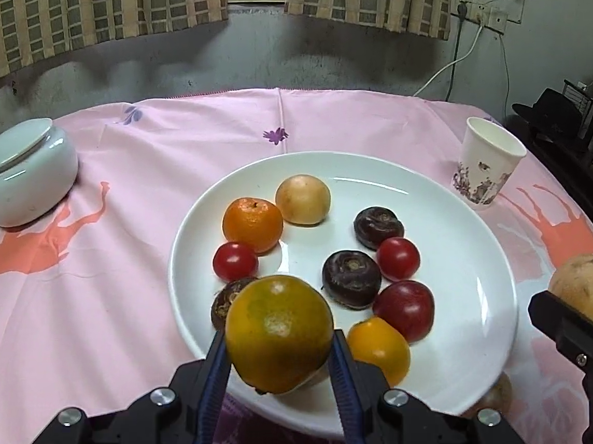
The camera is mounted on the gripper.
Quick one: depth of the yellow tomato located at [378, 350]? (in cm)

15.3 centimetres

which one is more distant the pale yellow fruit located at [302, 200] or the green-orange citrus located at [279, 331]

the pale yellow fruit

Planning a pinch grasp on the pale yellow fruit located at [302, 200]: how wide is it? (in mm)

46 millimetres

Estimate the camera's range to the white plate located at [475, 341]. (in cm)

18.5 centimetres

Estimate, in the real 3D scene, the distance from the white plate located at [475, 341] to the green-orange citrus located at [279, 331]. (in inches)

6.6 inches

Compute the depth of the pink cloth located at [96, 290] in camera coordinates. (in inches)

8.6 inches

